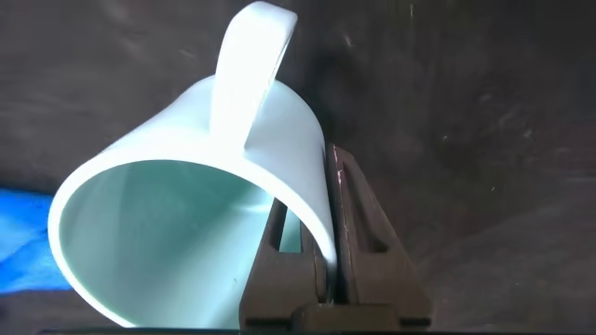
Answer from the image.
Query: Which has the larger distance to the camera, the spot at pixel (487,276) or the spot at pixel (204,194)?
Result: the spot at pixel (487,276)
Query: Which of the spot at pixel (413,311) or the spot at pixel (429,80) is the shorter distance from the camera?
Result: The spot at pixel (413,311) is closest.
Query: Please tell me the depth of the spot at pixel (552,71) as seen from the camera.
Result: Estimated at 6.1 inches.
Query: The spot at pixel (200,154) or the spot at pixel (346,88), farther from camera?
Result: The spot at pixel (346,88) is further.
